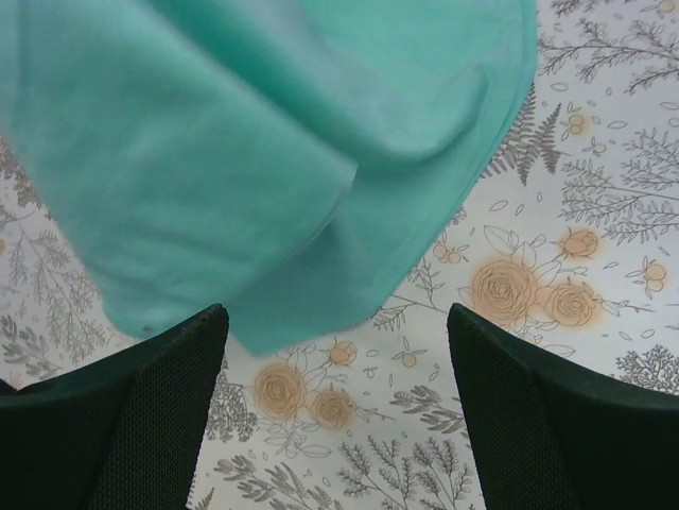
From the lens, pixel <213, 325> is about 13.5 cm away.
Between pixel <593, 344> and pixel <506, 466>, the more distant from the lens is pixel <593, 344>.
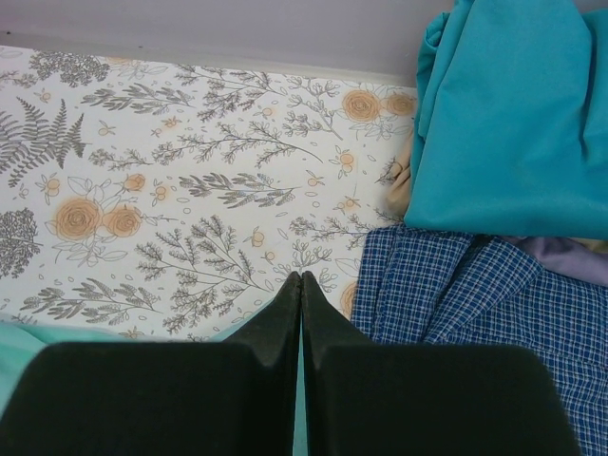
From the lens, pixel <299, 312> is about 10.5 cm away.
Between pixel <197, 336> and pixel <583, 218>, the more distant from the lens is pixel <197, 336>.
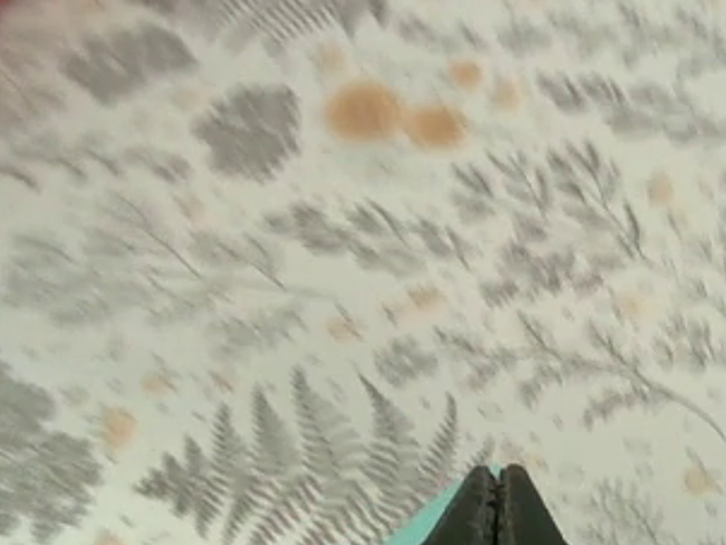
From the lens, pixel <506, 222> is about 46.4 cm away.
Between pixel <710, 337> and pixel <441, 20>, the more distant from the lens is pixel <441, 20>.
